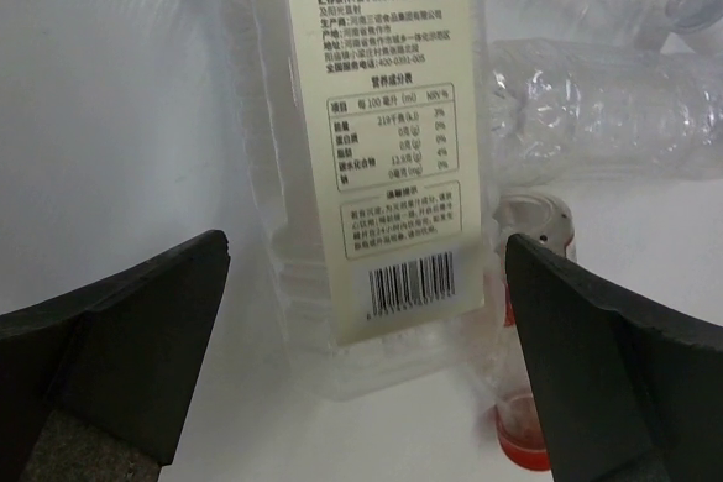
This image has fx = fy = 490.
**Which way do you tap the red-capped bottle at 520,433, left or right in this view, to open the gap between it and the big white label at 384,100?**
Right.

**Advising a photographer using on-camera flash on two matching objects: which risks being overexposed, the red-capped bottle at 520,433 or the big white label at 384,100?**
The big white label.

**Which would a lidar pulse from the camera bounce back from later: the red-capped bottle at 520,433 or the big white label at 384,100?**
The red-capped bottle.

**To get the red-capped bottle at 520,433 centred in the shot as soon as possible, should the camera turn right or left?**
Right.

**If your eyes travel down the frame, which of the red-capped bottle at 520,433 or the big white label at 384,100 is the final one they meet?**
The red-capped bottle.

